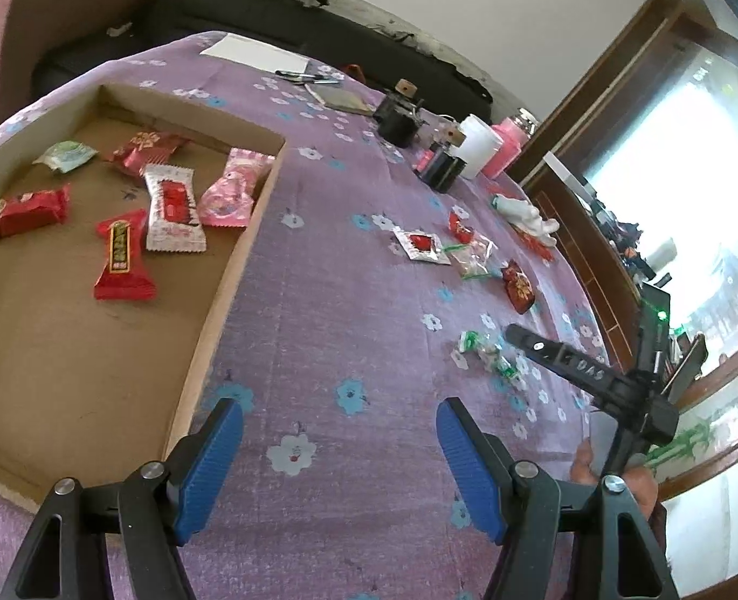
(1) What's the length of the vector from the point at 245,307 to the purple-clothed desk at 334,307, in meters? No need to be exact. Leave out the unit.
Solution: 0.06
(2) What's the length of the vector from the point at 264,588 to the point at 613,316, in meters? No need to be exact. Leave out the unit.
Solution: 1.16
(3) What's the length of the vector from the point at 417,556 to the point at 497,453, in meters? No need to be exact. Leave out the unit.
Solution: 0.12
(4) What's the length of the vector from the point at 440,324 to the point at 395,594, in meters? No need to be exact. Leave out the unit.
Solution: 0.21
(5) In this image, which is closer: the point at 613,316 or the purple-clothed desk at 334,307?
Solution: purple-clothed desk at 334,307
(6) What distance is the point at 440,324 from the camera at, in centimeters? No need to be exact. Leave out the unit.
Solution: 28
